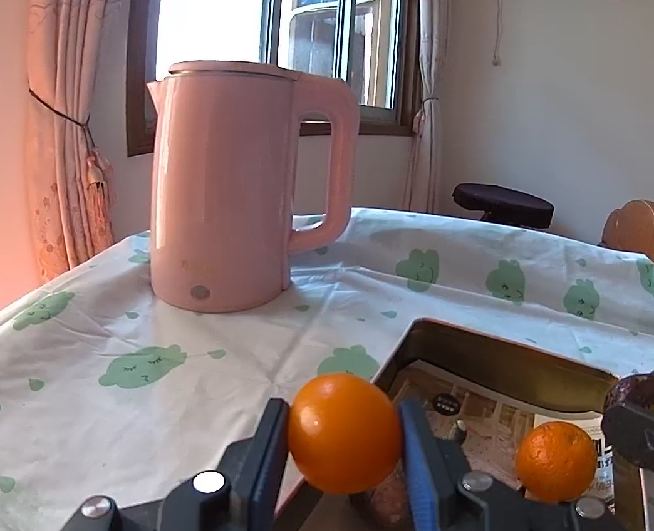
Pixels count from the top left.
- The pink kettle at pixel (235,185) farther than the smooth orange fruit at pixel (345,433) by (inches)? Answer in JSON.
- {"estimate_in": 8.2}
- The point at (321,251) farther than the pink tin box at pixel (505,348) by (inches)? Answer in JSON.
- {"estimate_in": 7.9}
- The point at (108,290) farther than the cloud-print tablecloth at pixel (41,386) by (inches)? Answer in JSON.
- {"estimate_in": 4.5}
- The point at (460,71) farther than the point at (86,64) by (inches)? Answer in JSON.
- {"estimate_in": 63.4}
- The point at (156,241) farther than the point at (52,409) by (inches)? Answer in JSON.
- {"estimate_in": 5.2}
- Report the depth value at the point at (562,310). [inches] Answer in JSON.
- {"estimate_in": 13.8}
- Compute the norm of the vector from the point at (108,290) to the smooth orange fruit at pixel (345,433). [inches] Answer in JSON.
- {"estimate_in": 11.9}
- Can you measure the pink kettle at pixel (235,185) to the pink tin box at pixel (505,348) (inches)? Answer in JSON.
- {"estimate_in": 9.3}
